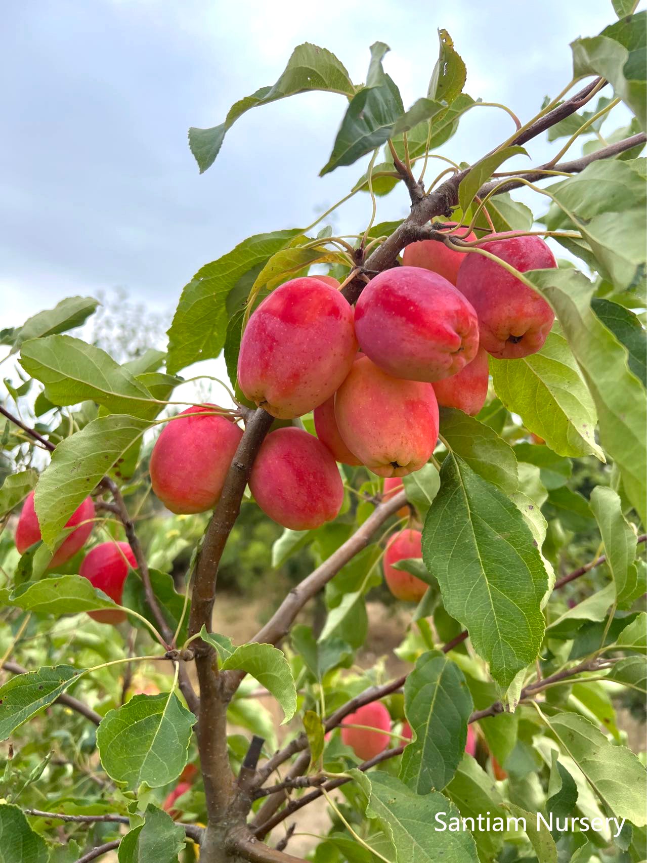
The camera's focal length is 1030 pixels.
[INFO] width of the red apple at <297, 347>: 1.3 in
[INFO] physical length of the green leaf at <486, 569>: 2.8 in
